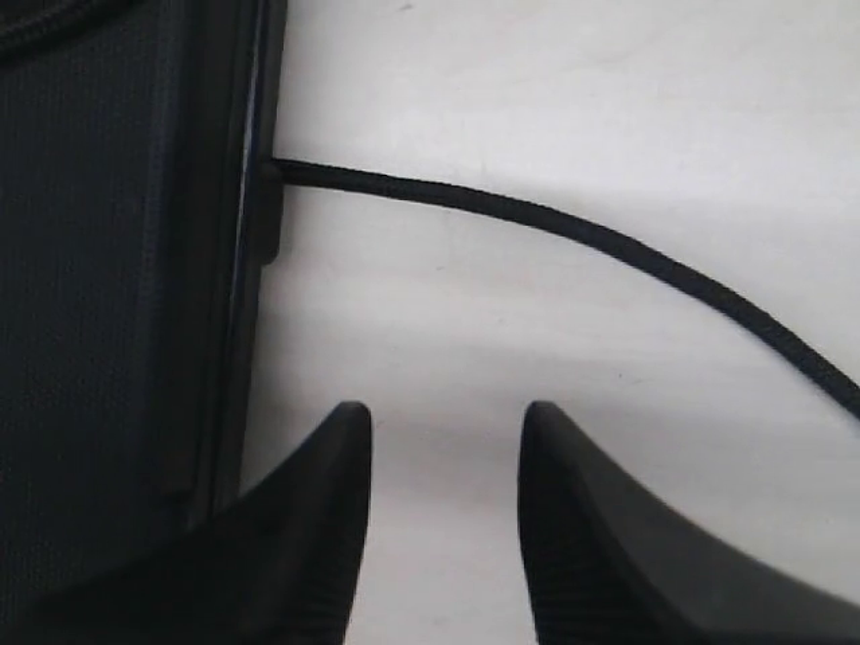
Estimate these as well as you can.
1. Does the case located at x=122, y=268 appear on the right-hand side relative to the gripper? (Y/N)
N
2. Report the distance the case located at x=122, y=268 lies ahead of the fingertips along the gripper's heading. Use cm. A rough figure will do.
5 cm
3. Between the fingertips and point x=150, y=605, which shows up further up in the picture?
the fingertips
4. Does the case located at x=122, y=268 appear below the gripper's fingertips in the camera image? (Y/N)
N
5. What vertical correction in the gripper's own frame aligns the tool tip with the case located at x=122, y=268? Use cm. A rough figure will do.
up: 3 cm
